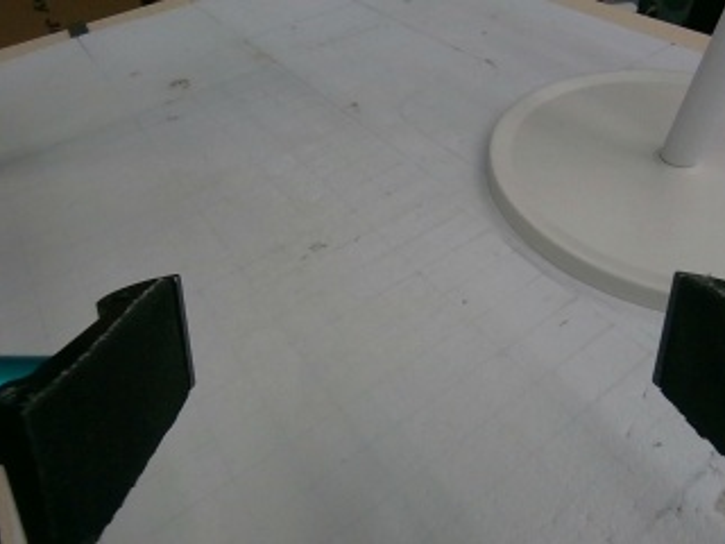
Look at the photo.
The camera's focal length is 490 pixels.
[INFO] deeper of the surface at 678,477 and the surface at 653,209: the surface at 653,209
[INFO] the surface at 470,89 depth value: 360 mm
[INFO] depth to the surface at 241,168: 317 mm
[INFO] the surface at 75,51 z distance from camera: 468 mm
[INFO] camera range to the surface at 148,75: 421 mm
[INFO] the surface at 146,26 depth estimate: 497 mm
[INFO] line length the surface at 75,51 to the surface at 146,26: 72 mm
